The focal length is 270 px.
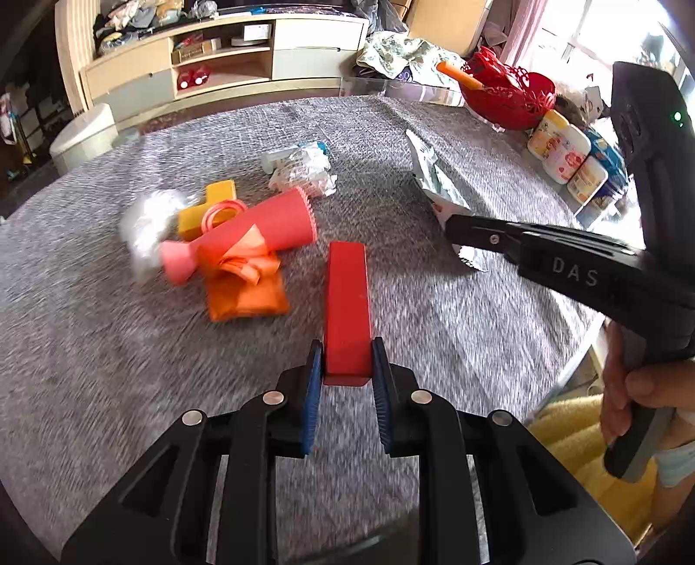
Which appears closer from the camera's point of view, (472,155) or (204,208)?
(204,208)

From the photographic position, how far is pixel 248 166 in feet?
0.662

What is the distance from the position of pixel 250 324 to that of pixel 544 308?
21.9cm

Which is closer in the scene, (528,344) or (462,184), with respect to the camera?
(528,344)

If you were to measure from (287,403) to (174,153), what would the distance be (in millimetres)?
255

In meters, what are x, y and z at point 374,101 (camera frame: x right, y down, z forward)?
(0.035, -0.245, 0.307)

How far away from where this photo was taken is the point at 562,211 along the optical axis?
0.276m

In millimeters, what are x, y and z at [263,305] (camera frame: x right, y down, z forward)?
(-43, 13, 131)

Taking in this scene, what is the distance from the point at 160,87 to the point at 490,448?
5.010ft

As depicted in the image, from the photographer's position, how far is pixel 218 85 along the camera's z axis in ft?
3.110

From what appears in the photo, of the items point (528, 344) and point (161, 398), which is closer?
point (161, 398)

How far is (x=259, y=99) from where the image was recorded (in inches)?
41.76

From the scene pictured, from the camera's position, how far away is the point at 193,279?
5.61 inches

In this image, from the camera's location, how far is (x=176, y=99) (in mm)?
880

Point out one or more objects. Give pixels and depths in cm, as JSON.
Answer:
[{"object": "red block", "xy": [347, 304], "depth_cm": 12.5}, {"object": "yellow block", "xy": [208, 208], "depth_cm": 14.6}, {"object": "pink ridged tube", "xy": [282, 219], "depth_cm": 13.7}, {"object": "orange cloth", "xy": [243, 291], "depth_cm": 12.7}, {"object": "crumpled white wrapper", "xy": [304, 174], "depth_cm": 17.0}, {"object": "grey tablecloth", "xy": [434, 330], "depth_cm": 15.3}]

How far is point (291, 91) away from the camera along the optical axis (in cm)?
113.2

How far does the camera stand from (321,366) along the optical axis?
108 mm

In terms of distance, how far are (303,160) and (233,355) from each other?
133 mm
